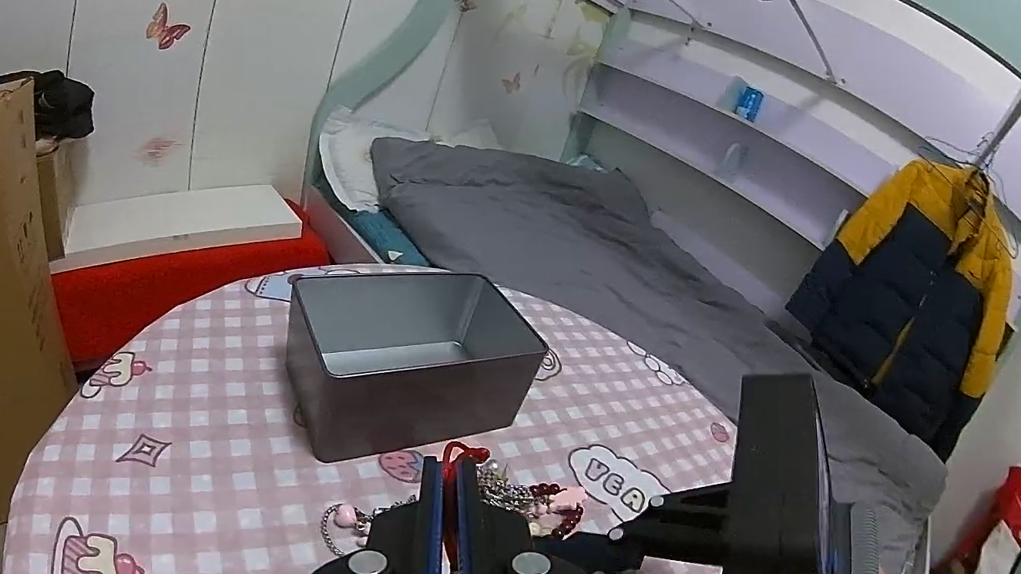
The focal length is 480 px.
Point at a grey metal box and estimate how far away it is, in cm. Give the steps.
Pixel: (409, 327)
Edge pixels: (401, 273), (431, 441)
Size in pixels = √((431 - 401)² + (441 - 273)²) = 171 px
Actual size ≈ 11.4 cm
Distance = focal length × actual size / size in pixels = 480 × 11.4 / 171 = 32.0 cm
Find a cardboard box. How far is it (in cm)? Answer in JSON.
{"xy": [62, 187], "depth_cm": 78.5}
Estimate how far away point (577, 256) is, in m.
1.14
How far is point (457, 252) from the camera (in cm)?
102.9
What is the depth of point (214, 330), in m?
0.32
